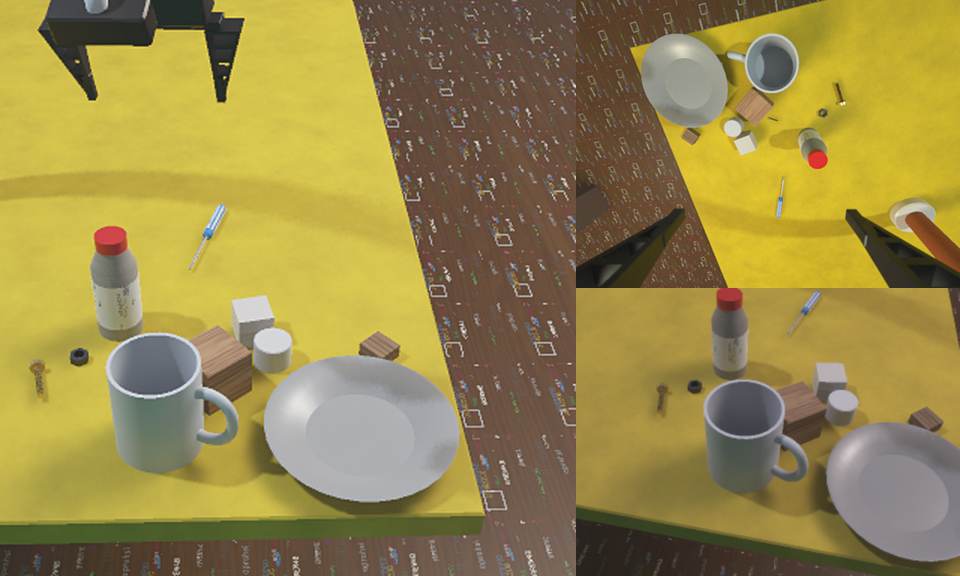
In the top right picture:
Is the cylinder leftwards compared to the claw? yes
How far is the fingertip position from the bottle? 19.8 centimetres
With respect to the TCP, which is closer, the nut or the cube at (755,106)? the cube
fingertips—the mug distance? 29.5 centimetres
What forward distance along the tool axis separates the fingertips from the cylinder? 25.9 centimetres
